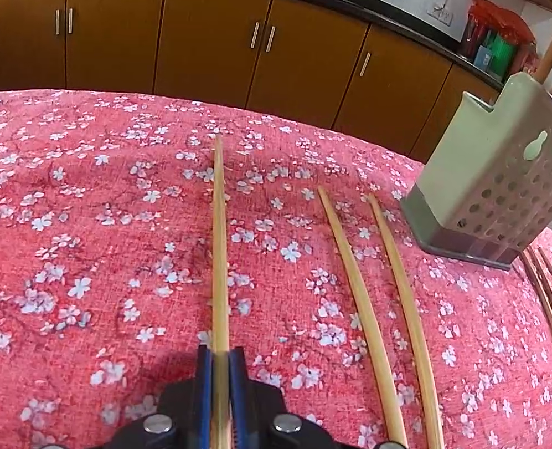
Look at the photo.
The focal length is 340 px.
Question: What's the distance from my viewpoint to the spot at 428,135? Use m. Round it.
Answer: 1.50

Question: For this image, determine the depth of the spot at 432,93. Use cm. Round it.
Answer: 136

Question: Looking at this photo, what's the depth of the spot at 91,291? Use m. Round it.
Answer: 0.13

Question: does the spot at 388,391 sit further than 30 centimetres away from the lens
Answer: no

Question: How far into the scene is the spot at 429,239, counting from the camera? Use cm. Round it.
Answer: 23

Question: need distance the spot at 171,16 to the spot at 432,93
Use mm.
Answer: 1125

